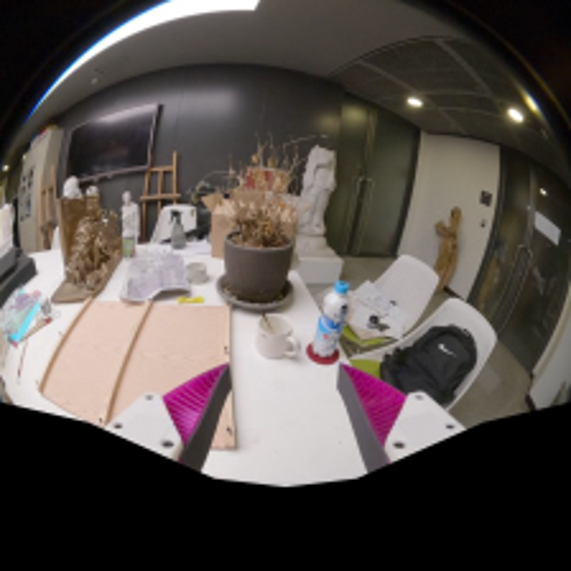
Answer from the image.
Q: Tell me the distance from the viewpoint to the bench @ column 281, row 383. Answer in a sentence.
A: It's 18.6 inches away.
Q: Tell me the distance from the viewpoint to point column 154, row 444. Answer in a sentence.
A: It's 2.1 inches away.
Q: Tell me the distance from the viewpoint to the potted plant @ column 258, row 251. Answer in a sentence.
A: It's 24.3 inches away.
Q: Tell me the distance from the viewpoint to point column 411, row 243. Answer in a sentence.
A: It's 143.7 inches away.
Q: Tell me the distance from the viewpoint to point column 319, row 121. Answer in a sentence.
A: It's 92.5 inches away.
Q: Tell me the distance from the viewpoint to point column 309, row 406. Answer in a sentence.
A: It's 16.7 inches away.
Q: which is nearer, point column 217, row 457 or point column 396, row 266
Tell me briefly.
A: point column 217, row 457
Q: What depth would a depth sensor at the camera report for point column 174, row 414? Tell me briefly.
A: Roughly 3.2 inches.
